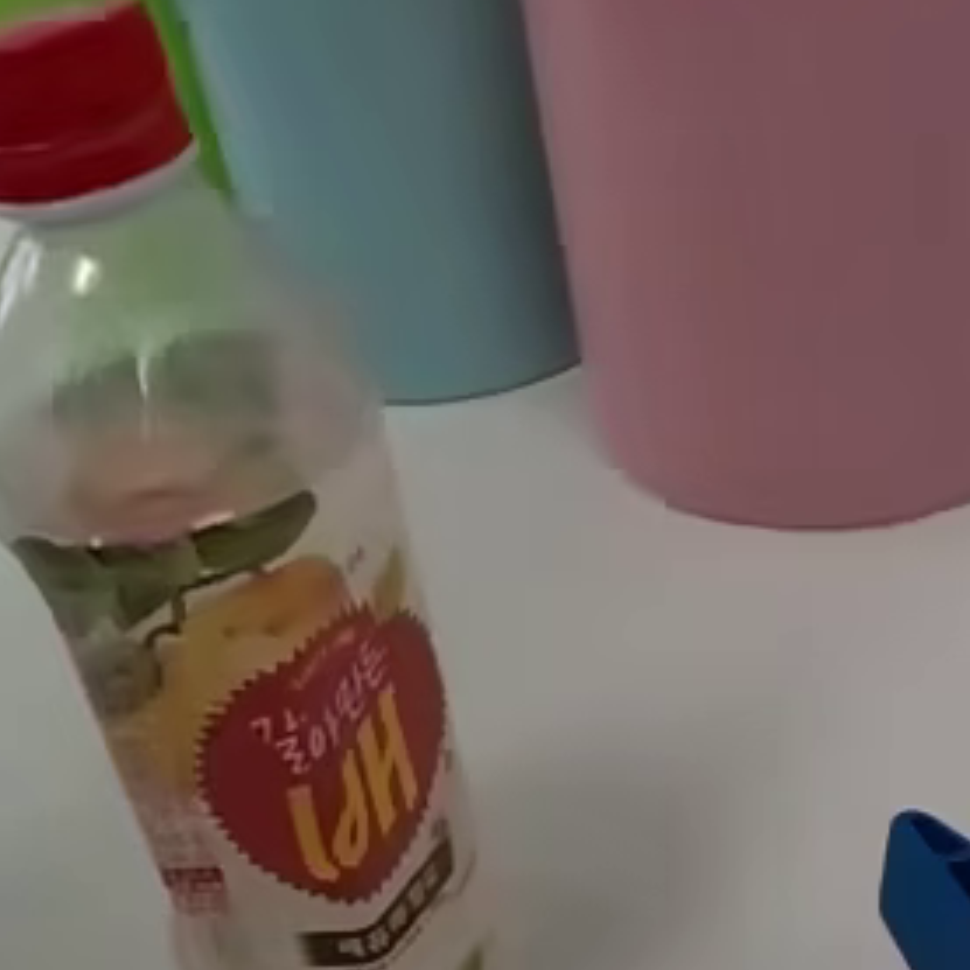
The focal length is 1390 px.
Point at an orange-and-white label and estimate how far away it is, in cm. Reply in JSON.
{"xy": [229, 611], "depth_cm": 21.1}
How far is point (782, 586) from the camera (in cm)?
38.8
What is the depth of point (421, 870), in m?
0.258
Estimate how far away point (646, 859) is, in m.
0.315
